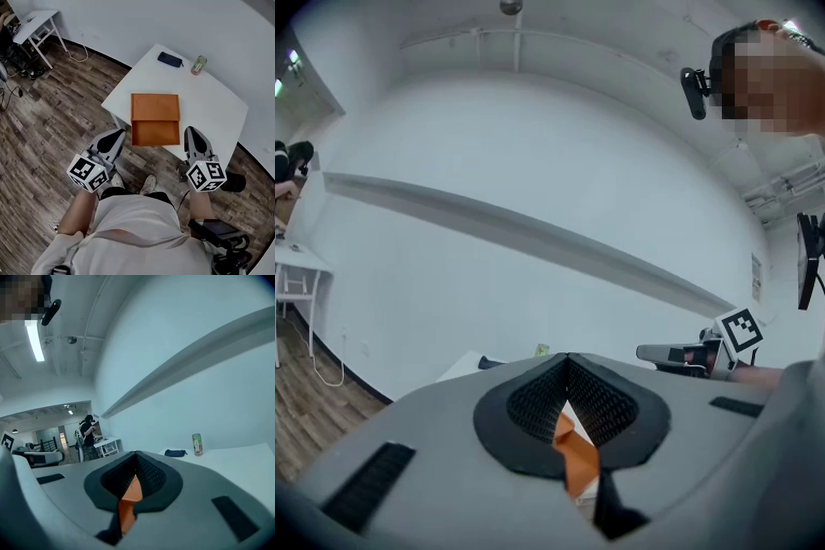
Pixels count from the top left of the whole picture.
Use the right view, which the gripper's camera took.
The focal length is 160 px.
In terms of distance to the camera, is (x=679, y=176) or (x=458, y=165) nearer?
(x=458, y=165)

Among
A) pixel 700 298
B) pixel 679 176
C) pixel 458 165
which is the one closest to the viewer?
pixel 458 165

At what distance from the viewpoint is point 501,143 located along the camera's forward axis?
2.752ft

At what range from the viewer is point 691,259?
2.983ft

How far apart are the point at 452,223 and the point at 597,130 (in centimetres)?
120.6

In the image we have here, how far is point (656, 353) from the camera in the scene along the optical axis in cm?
20.4

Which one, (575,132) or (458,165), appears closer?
(458,165)

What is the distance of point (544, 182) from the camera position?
0.837 m

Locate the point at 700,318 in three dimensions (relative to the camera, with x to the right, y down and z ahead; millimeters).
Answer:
(1324, 397, 1075)

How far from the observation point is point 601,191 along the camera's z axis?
0.871 meters

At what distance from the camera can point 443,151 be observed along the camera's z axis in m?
0.794

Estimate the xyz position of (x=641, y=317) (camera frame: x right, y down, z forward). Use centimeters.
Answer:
(63.5, 30.0, 100.3)

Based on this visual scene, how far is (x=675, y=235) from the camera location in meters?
0.909

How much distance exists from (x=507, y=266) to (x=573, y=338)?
58.7 cm

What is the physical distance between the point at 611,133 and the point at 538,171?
72.5 centimetres

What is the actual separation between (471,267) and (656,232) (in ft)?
3.802

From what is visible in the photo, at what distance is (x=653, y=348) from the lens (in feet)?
0.685
